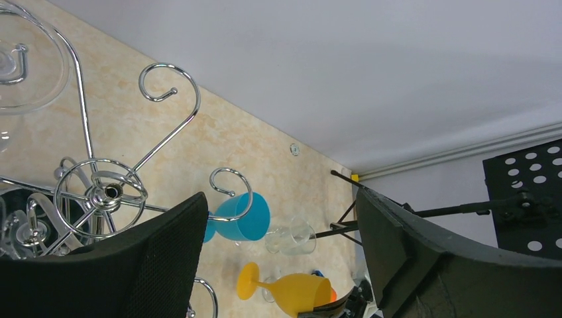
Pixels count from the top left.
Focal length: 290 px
[INFO] the blue cup at (246, 228) side relative to gripper (left/right): left
[INFO] TCP to the blue cup at (246, 228) along tool axis: 16 cm
